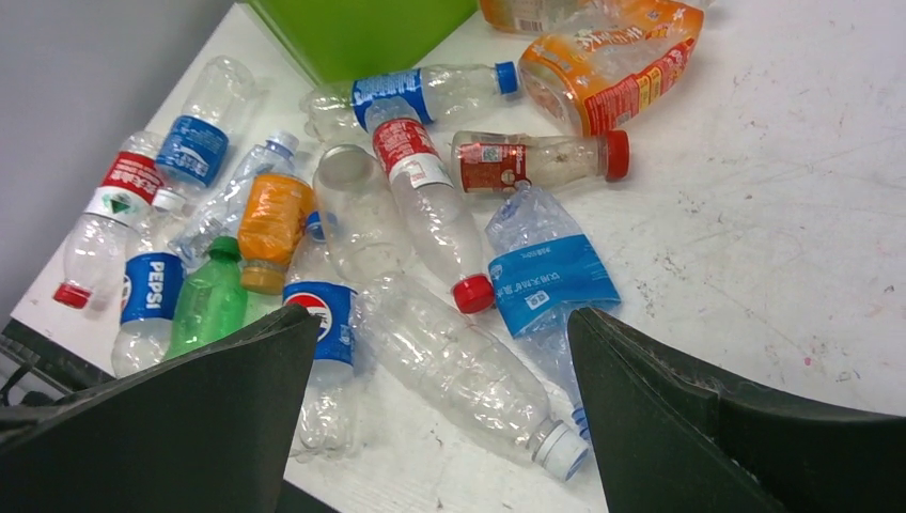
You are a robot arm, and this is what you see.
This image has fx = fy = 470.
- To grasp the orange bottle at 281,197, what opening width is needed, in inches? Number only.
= 2.2
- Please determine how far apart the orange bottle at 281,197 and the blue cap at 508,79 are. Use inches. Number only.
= 10.0
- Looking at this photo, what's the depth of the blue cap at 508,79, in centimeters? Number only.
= 46.1
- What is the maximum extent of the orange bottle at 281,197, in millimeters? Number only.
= 129
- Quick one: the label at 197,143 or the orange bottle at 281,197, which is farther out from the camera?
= label
